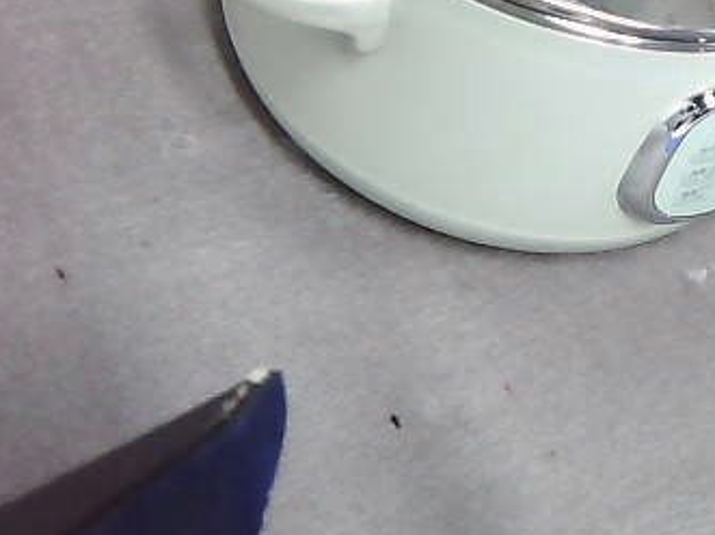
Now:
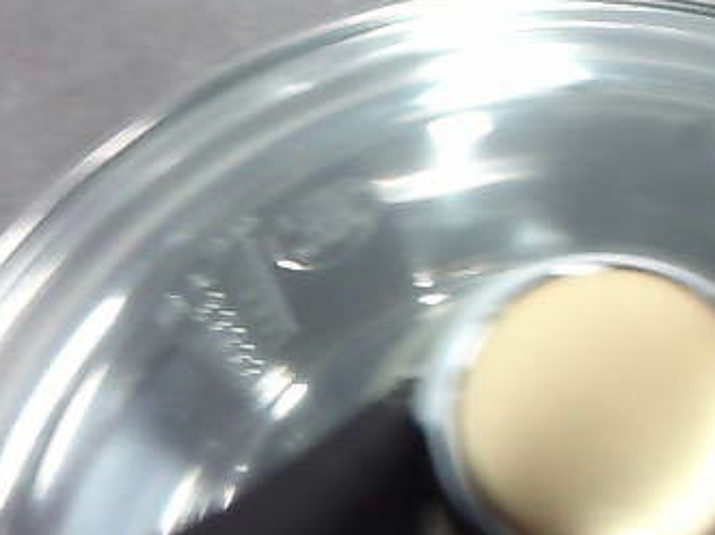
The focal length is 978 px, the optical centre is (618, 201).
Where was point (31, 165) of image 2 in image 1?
out of view
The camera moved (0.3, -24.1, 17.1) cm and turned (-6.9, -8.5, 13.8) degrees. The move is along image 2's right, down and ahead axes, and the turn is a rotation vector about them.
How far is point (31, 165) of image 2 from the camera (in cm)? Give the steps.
Same point in image 1: out of view, so can't triangulate
Estimated depth ~ 36.2 cm
